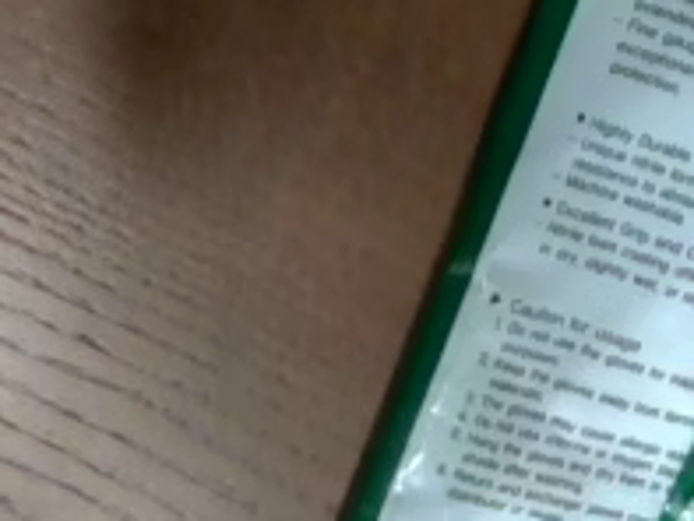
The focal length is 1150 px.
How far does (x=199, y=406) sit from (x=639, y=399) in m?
0.08

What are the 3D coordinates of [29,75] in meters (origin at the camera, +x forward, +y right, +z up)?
(0.189, -0.054, 0.031)

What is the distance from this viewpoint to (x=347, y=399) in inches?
8.32

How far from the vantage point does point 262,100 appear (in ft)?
0.64

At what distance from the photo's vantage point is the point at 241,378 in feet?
0.68

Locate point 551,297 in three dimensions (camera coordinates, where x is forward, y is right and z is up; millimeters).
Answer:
(200, 34, -6)

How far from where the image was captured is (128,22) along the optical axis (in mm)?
189

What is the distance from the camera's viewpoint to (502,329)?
7.92 inches

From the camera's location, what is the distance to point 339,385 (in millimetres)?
210

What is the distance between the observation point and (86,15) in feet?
0.61

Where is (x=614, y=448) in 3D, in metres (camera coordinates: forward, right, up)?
(0.209, 0.047, -0.033)

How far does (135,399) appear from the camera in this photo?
20.6 cm

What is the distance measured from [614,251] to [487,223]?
0.072ft

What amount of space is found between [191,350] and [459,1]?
0.252ft

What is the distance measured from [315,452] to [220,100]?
0.07m

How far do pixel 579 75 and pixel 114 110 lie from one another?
78mm

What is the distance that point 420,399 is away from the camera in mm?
204
